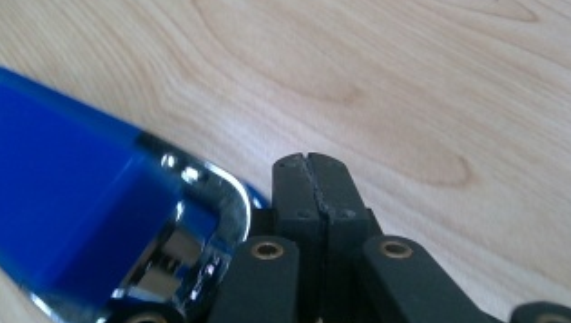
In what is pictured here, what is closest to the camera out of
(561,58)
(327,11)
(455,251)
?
(455,251)

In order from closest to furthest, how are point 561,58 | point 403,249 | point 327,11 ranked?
1. point 403,249
2. point 561,58
3. point 327,11

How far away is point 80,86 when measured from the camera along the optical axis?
5.89 inches

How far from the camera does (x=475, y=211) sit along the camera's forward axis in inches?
4.21

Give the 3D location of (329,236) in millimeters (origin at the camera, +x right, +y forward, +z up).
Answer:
(8, 76, -15)

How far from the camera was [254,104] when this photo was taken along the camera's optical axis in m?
0.134

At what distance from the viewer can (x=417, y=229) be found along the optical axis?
4.20 inches

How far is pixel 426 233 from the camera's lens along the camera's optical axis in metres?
0.106

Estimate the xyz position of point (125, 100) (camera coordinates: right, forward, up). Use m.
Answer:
(-0.058, 0.143, 0.022)

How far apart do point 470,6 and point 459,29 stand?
0.040 ft

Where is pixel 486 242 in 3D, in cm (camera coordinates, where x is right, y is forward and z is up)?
(5.2, 10.3, -2.1)

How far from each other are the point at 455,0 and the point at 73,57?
0.148 meters

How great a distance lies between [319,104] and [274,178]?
0.048m

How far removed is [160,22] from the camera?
0.523 ft

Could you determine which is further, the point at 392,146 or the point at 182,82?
the point at 182,82

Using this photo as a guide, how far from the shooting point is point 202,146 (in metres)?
0.129

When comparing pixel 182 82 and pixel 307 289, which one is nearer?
pixel 307 289

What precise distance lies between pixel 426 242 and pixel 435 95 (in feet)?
0.158

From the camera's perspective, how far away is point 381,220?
4.30 inches

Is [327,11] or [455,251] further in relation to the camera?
[327,11]

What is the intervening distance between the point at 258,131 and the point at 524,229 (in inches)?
3.15

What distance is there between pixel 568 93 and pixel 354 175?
2.70 inches

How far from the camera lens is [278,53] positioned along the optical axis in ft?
0.469
